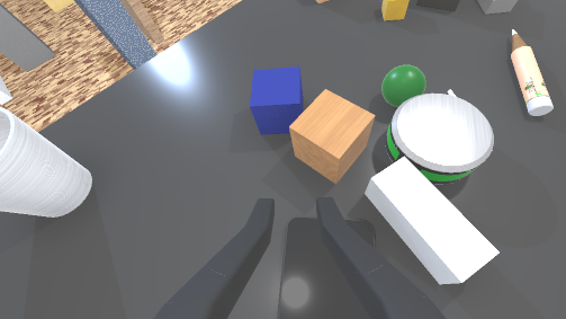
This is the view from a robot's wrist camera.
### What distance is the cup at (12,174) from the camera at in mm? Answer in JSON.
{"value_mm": 206}

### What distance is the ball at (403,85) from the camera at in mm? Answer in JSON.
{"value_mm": 238}

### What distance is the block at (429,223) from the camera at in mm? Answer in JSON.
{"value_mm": 177}

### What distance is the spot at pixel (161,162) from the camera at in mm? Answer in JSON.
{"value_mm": 282}

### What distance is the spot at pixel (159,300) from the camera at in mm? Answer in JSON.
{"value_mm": 215}

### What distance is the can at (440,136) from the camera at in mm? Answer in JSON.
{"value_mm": 209}

